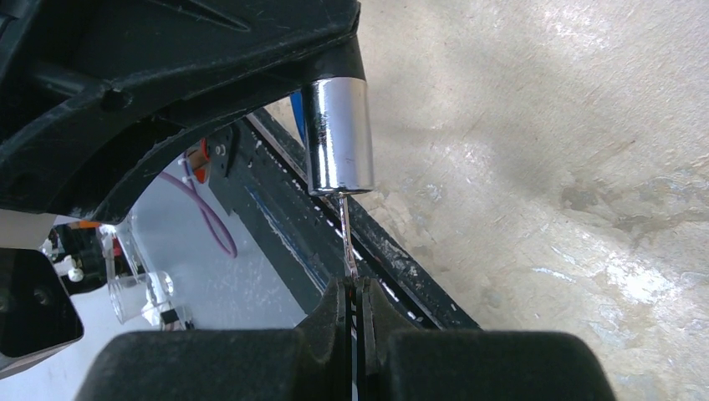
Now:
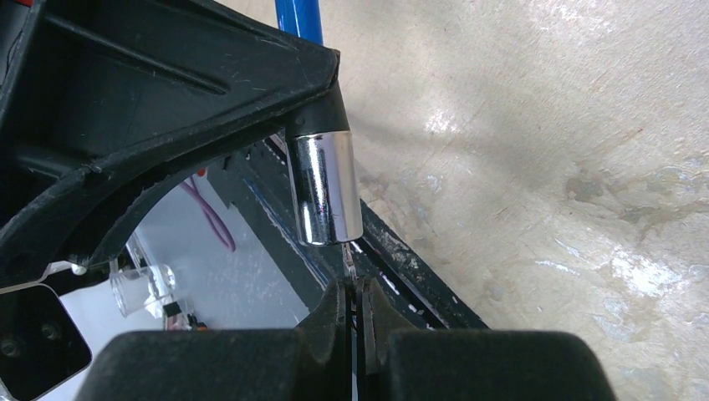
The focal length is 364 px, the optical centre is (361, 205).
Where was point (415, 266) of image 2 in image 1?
[415, 274]
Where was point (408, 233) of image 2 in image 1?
[408, 241]
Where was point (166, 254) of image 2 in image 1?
[165, 261]
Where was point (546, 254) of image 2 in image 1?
[543, 261]
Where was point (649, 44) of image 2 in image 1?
[640, 60]
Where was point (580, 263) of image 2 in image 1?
[576, 270]
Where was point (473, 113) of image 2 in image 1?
[472, 124]
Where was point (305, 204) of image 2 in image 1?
moved
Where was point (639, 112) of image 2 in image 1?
[631, 124]
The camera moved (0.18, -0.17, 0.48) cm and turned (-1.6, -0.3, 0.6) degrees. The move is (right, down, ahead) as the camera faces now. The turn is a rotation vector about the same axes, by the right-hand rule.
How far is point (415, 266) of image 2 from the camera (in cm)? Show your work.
Same point in image 1: (415, 274)
Lens distortion: small
Without the rotation = (415, 274) rotated by (1.6, 0.3, -0.6) degrees = (417, 263)
Shift in y = 263 − 266 = -3 px, too small to triangulate
Depth by eye ≈ 26.4 cm
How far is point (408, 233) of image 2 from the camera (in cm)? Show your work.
Same point in image 1: (408, 241)
Lens distortion: small
Without the rotation = (408, 241) rotated by (1.6, 0.3, -0.6) degrees = (410, 230)
Shift in y = 230 − 233 = -3 px, too small to triangulate
Depth by eye ≈ 26.1 cm
